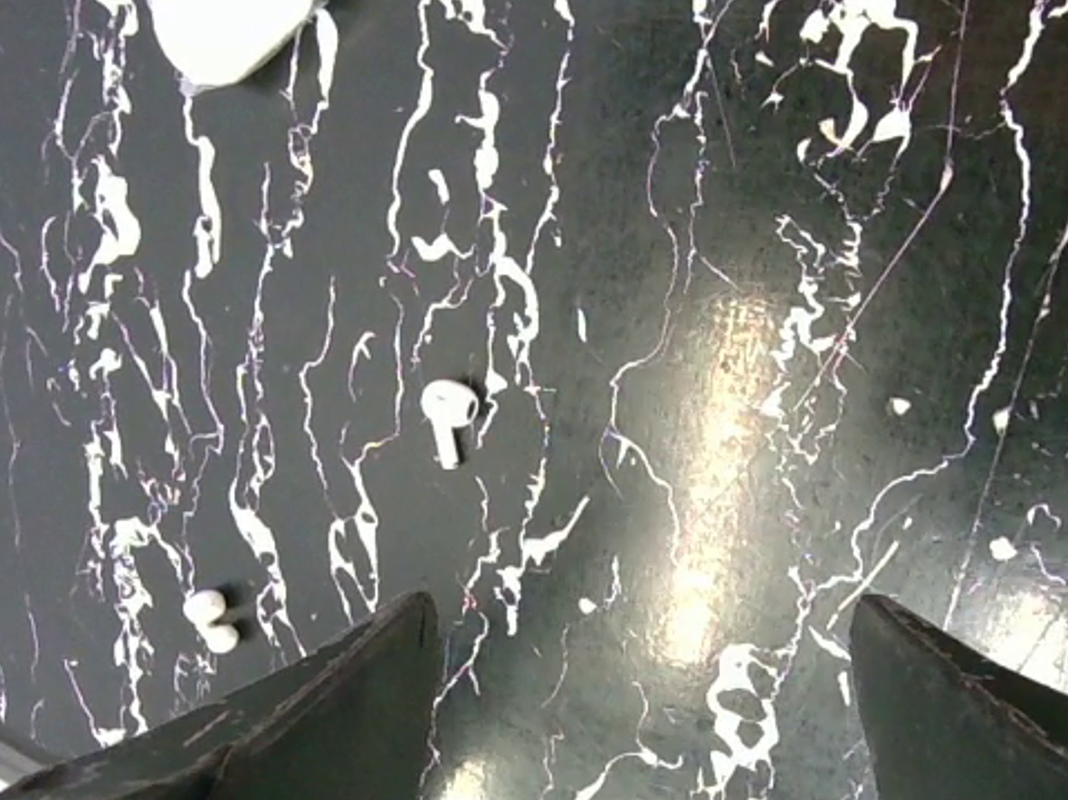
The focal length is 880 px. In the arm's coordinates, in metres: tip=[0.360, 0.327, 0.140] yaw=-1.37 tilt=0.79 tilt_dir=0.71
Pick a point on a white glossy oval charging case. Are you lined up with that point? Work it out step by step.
White glossy oval charging case: pixel (237, 7)
Going straight down, the gripper lands at: (827, 485)
Error right in the image ≈ -0.194 m
Error up in the image ≈ 0.151 m
Image right, in the arm's axes = (cos(yaw), sin(yaw)) = (cos(-1.37), sin(-1.37)) = (0.199, -0.980)
Image up, in the arm's axes = (-sin(yaw), cos(yaw)) = (0.980, 0.199)
Move = error right × image right + error up × image up = -0.194 × (0.199, -0.980) + 0.151 × (0.980, 0.199) = (0.109, 0.220) m
Target = tip + move = (0.360, 0.327) + (0.109, 0.220) = (0.469, 0.547) m
Distance to move = √(0.109² + 0.220²) = 0.246 m
Lined up (within 0.02 m)? 0.246 ≥ 0.02, so no
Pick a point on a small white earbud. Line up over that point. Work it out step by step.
Small white earbud: pixel (450, 414)
Going straight down, the gripper lands at: (827, 485)
Error right in the image ≈ -0.129 m
Error up in the image ≈ 0.017 m
Image right, in the arm's axes = (cos(yaw), sin(yaw)) = (cos(-1.37), sin(-1.37)) = (0.199, -0.980)
Image up, in the arm's axes = (-sin(yaw), cos(yaw)) = (0.980, 0.199)
Move = error right × image right + error up × image up = -0.129 × (0.199, -0.980) + 0.017 × (0.980, 0.199) = (-0.009, 0.130) m
Target = tip + move = (0.360, 0.327) + (-0.009, 0.130) = (0.351, 0.457) m
Distance to move = √((-0.009)² + 0.130²) = 0.130 m
Already lined up (within 0.02 m)? 0.130 ≥ 0.02, so no
